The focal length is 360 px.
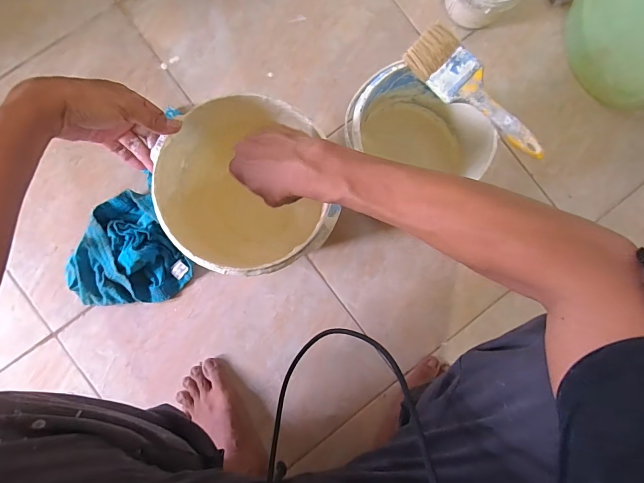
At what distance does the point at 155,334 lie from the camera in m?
0.57

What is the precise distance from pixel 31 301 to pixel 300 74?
0.56m

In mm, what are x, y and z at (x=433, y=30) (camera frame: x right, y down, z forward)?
(131, -248, 423)

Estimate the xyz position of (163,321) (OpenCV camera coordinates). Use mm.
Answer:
(-251, 126, 577)

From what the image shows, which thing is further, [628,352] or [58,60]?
[58,60]

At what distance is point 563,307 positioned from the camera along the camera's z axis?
229 mm

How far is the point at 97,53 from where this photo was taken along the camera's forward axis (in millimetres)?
602

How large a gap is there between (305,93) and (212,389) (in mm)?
502

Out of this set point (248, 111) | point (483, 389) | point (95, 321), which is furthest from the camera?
point (95, 321)

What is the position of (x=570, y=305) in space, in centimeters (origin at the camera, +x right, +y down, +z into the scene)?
(15.6, 4.0, 22.6)

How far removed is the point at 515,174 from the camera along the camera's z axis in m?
0.60

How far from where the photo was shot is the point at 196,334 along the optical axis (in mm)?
576

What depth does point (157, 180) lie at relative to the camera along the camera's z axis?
0.41 meters

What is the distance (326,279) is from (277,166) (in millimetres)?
293

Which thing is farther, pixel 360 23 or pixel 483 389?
pixel 360 23

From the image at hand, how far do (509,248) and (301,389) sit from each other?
0.43m

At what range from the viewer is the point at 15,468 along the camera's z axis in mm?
230

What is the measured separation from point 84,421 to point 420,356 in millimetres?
461

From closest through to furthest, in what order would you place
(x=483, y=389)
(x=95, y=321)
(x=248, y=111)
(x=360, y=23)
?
1. (x=483, y=389)
2. (x=248, y=111)
3. (x=95, y=321)
4. (x=360, y=23)

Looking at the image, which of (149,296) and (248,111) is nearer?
(248,111)

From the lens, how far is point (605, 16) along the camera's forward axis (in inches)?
20.75

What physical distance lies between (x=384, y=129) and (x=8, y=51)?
0.63m

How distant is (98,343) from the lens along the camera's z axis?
567 mm
